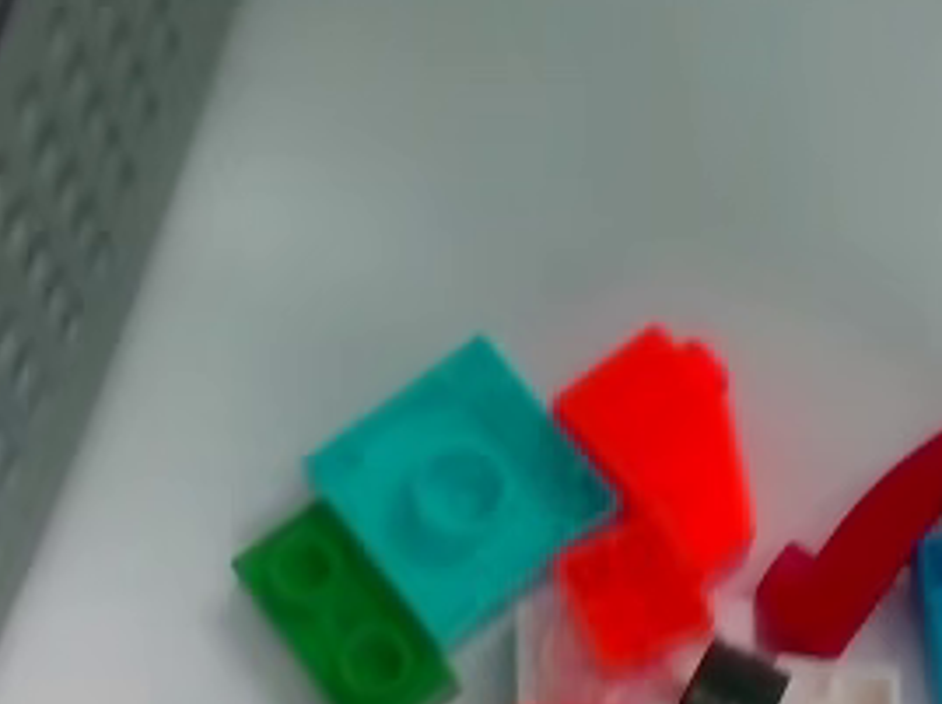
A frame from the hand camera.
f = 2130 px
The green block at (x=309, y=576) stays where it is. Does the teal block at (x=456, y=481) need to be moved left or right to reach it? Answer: Left.
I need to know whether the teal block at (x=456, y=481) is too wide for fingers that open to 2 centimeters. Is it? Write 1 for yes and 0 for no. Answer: 1
